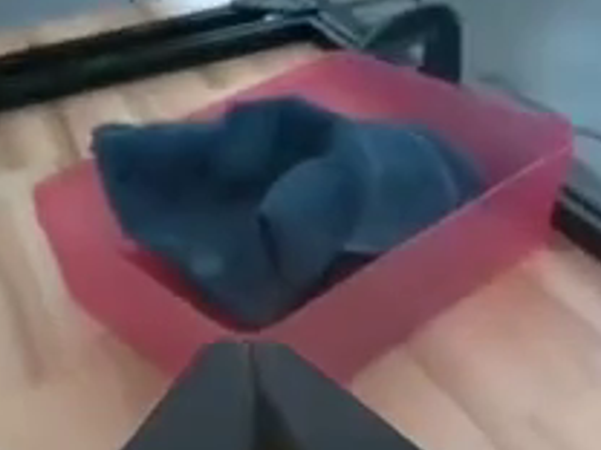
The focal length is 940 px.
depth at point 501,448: 0.430 m.
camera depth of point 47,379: 0.468 m.
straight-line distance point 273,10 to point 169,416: 0.785 m.
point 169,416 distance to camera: 0.082 m.
